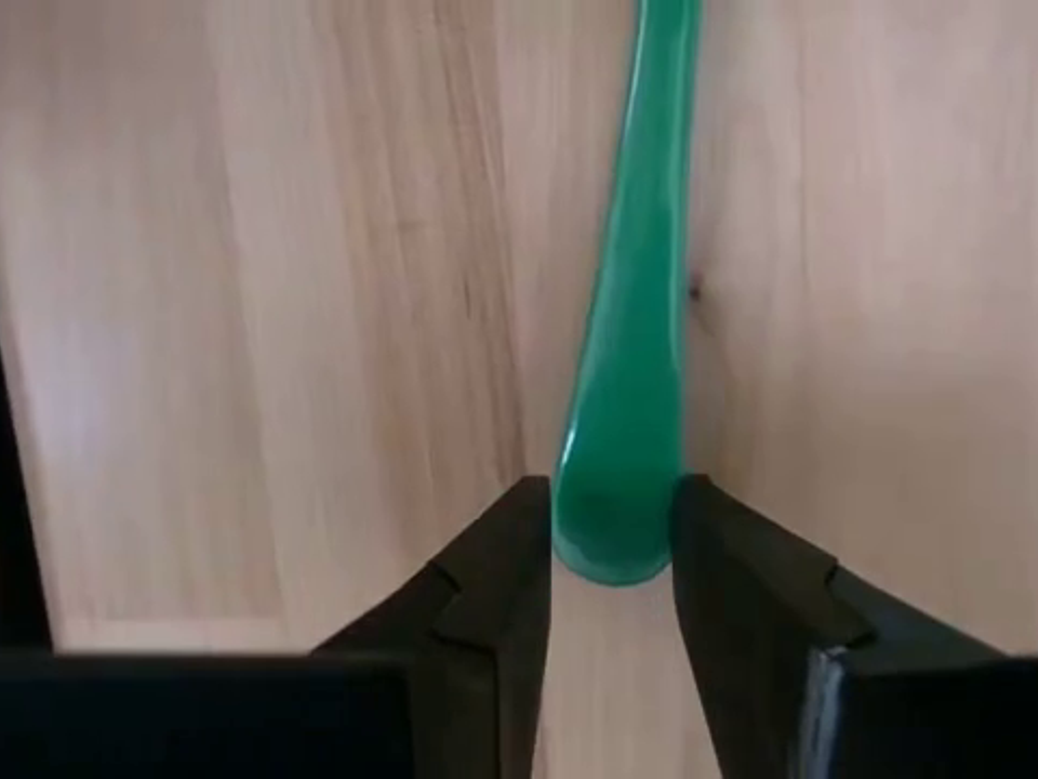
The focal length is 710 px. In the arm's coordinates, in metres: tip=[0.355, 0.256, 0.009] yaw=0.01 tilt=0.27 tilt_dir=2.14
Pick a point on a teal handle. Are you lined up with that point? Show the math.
Teal handle: pixel (621, 451)
Spot straight below the gripper: (617, 501)
Gap right in the image ≈ 0.001 m
Gap up in the image ≈ 0.008 m
Image right, in the arm's axes = (cos(yaw), sin(yaw)) = (cos(0.01), sin(0.01)) = (1.000, 0.010)
Image up, in the arm's axes = (-sin(yaw), cos(yaw)) = (-0.010, 1.000)
Move = gap right × image right + gap up × image up = 0.001 × (1.000, 0.010) + 0.008 × (-0.010, 1.000) = (0.001, 0.008) m
New position = tip + move = (0.355, 0.256) + (0.001, 0.008) = (0.356, 0.264) m
Distance to move = √(0.001² + 0.008²) = 0.008 m
Lined up (within 0.02 m)? 0.008 < 0.02, so yes
